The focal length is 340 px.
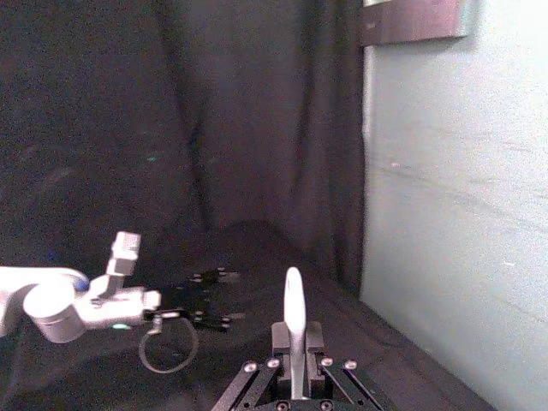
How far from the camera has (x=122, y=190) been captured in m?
0.861

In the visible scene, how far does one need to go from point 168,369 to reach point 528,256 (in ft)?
2.290

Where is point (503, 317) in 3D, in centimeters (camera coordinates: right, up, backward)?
(49.9, -24.1, -72.3)

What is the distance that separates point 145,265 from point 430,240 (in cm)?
71.8

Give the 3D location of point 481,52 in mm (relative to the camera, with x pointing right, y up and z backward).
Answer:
(394, 291, -632)

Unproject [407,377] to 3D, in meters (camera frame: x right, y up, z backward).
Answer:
(0.203, -0.259, -0.507)

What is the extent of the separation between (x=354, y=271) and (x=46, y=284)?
854mm

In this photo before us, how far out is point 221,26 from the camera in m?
0.785

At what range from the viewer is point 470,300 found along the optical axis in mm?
784

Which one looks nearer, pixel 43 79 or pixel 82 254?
pixel 43 79

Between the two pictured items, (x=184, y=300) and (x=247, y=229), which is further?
(x=247, y=229)

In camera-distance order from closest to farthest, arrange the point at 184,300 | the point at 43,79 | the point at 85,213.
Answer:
the point at 184,300, the point at 43,79, the point at 85,213

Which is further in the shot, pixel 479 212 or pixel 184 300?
pixel 479 212

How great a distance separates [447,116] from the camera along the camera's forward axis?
72.5 cm

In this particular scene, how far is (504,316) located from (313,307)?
1.396 feet

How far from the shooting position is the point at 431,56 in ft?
2.364

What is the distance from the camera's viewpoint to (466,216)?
2.442ft

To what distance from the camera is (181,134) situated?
2.814 feet

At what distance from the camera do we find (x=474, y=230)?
0.734 metres

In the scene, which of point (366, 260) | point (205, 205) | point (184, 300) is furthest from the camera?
point (366, 260)

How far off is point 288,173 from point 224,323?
0.560 m

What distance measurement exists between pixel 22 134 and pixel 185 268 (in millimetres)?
468

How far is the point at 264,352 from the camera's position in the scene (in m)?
0.573
